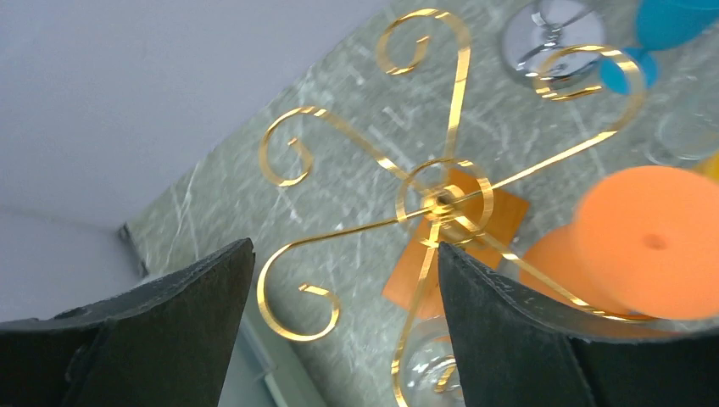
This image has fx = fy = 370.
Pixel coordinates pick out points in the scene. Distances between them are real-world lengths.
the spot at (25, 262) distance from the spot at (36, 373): 619 mm
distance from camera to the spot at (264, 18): 536 mm
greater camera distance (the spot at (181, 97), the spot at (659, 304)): the spot at (181, 97)
